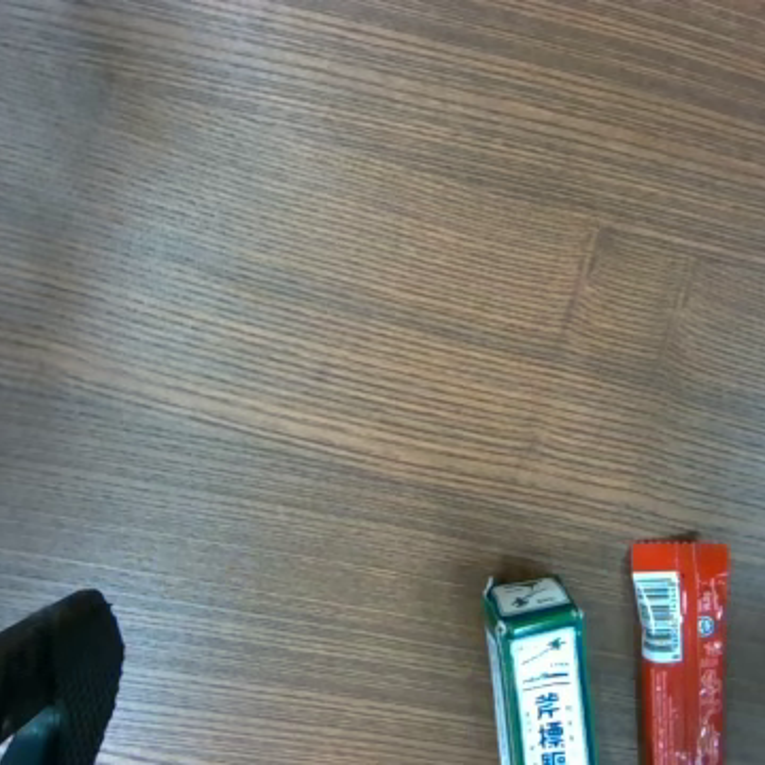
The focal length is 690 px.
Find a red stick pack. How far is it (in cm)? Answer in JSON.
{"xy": [678, 566], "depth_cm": 24.7}
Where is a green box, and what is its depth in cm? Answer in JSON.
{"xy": [536, 623], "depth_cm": 22.2}
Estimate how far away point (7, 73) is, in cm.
21.3
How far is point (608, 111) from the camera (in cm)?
23.3
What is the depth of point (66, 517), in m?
0.229
